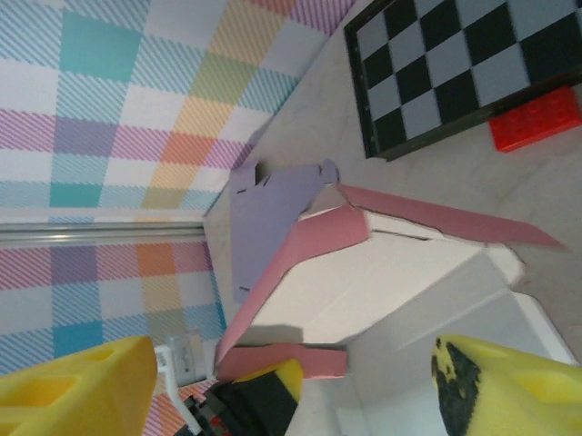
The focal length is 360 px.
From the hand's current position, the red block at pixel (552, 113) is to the right.
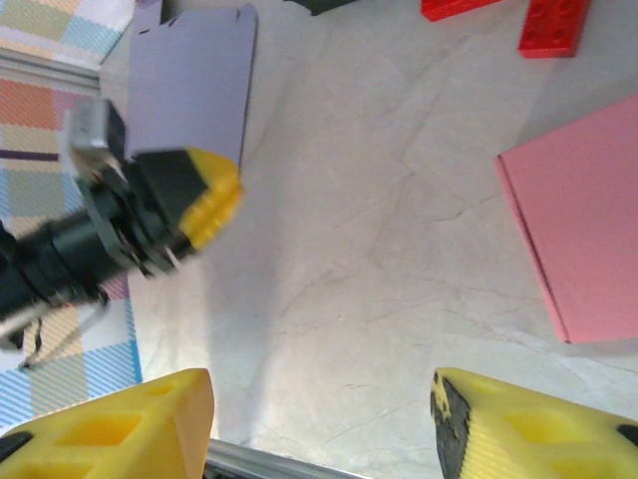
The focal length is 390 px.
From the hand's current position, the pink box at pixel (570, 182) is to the right.
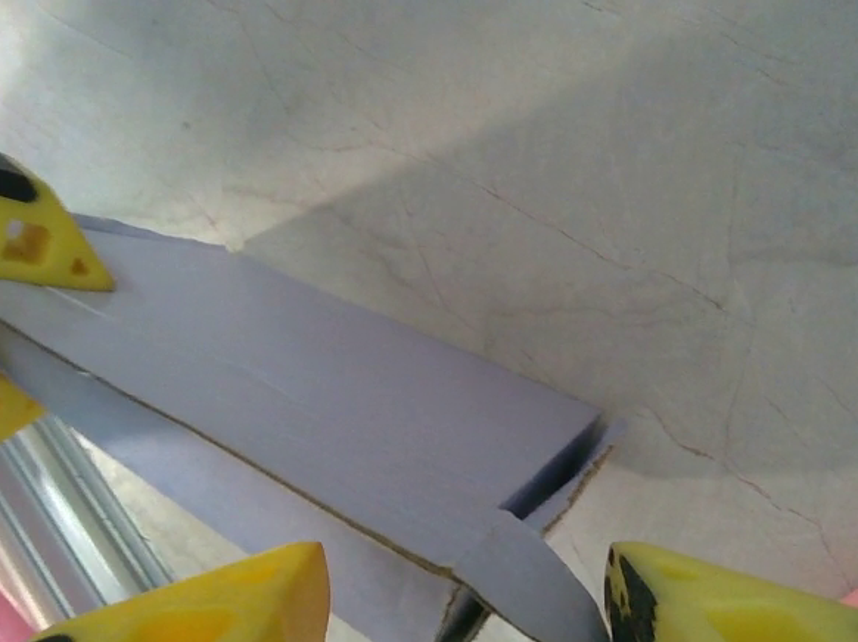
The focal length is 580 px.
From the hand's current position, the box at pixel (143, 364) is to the left.
